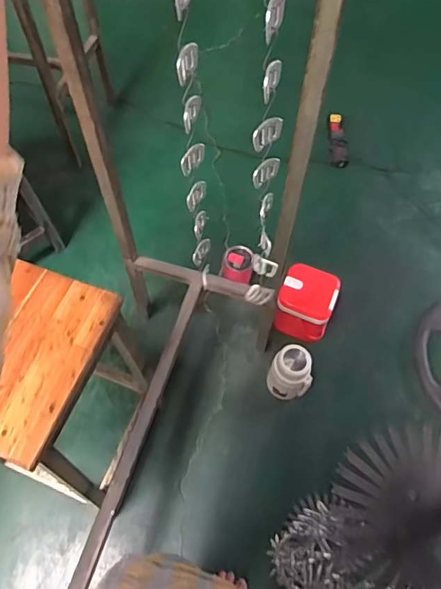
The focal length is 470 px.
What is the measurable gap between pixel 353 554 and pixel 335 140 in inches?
62.79

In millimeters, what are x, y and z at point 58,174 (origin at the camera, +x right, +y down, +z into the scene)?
(-599, -449, 1713)

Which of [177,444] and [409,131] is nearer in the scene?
[177,444]

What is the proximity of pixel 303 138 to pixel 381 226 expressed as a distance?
3.294 ft

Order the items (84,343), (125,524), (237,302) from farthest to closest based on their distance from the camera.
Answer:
(237,302) → (125,524) → (84,343)

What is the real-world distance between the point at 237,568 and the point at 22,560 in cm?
50.5

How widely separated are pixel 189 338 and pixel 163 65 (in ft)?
4.89

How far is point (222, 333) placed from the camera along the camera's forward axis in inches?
57.34

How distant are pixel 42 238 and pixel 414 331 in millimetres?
1218

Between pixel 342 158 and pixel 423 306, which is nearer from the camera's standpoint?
pixel 423 306

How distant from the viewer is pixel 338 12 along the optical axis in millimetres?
497

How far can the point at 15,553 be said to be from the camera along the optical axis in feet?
3.90

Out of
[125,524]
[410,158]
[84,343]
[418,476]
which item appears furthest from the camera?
[410,158]

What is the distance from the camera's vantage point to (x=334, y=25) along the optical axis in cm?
50.7

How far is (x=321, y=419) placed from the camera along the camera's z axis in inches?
53.50

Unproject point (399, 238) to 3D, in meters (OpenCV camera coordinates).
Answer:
(0.608, -0.198, 1.604)

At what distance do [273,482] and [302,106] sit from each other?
93.6 centimetres

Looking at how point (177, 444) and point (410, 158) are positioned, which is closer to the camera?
point (177, 444)

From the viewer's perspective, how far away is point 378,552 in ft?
1.79

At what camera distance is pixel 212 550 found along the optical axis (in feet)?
3.98

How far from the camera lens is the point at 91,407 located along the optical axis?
135.9 cm

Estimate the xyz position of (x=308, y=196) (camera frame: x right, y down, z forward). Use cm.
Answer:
(30.6, -34.4, 161.7)

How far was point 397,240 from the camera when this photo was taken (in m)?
1.60
